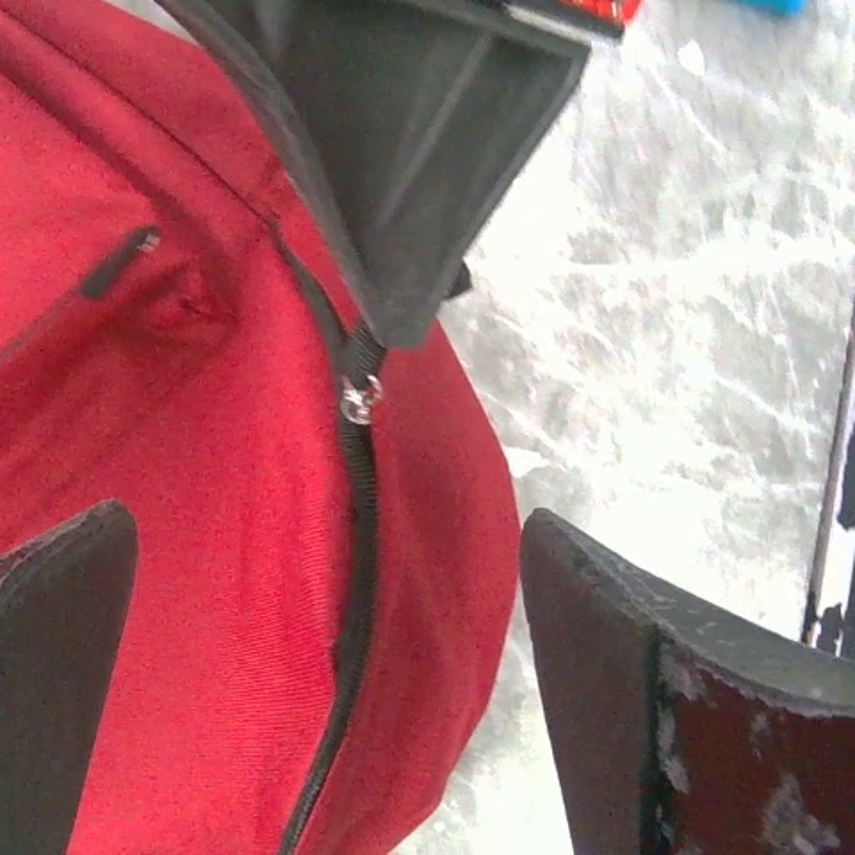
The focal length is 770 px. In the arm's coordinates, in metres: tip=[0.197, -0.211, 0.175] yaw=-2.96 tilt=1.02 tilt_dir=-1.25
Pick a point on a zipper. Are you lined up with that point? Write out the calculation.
Zipper: pixel (360, 519)
Spot straight below the gripper: (380, 522)
Gap right in the picture ≈ -0.004 m
Gap up in the picture ≈ 0.001 m
Picture right, in the arm's axes = (cos(yaw), sin(yaw)) = (cos(-2.96), sin(-2.96)) = (-0.984, -0.181)
Picture up, in the arm's axes = (-sin(yaw), cos(yaw)) = (0.181, -0.984)
Move = gap right × picture right + gap up × picture up = -0.004 × (-0.984, -0.181) + 0.001 × (0.181, -0.984) = (0.004, 0.000) m
New position = tip + move = (0.197, -0.211) + (0.004, 0.000) = (0.201, -0.211) m
Distance to move = √(0.004² + 0.000²) = 0.004 m
Lined up (within 0.02 m)? 0.004 < 0.02, so yes
